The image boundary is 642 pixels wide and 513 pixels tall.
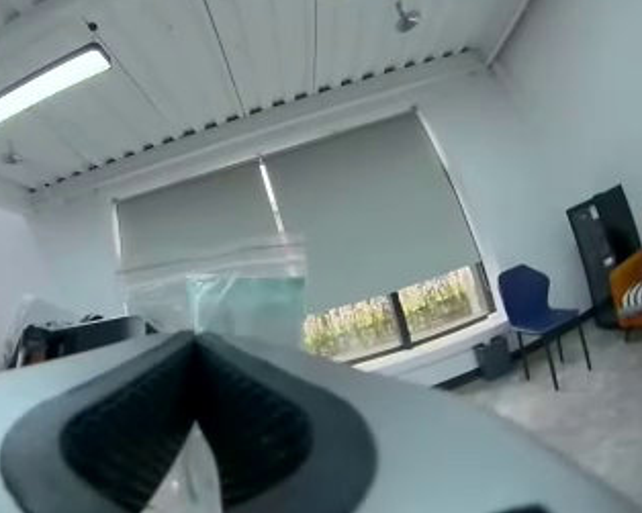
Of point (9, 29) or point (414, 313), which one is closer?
point (9, 29)

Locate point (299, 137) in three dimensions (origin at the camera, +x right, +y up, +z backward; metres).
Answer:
(-0.182, 1.252, -3.185)

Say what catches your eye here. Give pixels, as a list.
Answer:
- small package (223, 276)

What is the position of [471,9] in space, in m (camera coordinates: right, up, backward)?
(1.613, 2.150, -2.424)

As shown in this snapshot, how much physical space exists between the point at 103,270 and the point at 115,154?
1.335m

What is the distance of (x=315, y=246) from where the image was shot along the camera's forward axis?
3.154 m

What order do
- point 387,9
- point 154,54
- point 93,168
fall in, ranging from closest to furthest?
1. point 154,54
2. point 387,9
3. point 93,168

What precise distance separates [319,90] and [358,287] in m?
2.002

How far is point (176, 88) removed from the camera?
6.925 feet

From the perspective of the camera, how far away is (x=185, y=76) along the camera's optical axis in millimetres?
2016

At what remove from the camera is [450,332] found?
10.619 ft

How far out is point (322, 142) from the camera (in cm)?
324.5

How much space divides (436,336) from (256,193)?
2312 mm

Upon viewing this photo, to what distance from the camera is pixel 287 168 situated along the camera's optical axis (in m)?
3.201

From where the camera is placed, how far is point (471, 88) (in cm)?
329.4

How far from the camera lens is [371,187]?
3.240m

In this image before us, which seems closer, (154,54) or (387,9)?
(154,54)

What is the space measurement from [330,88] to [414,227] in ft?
5.367
